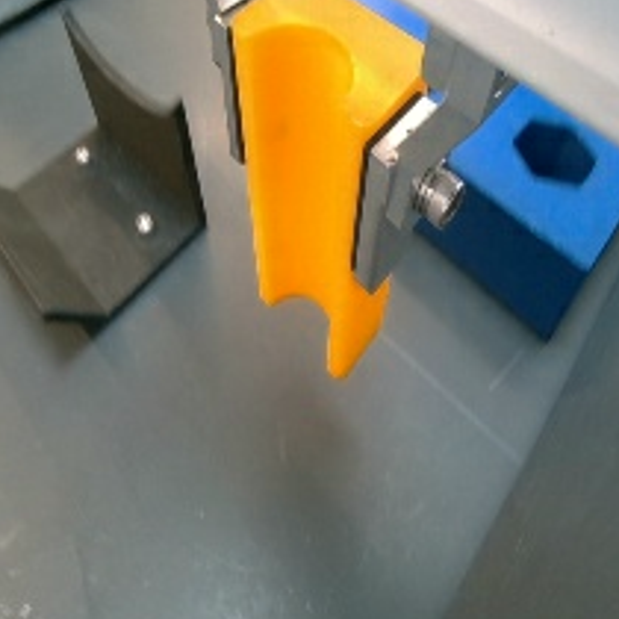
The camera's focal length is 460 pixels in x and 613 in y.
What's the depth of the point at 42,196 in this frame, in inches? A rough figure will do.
12 inches
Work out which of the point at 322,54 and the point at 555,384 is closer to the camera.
The point at 322,54
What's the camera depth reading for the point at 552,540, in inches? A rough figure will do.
7 inches
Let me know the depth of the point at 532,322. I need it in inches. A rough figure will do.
10 inches
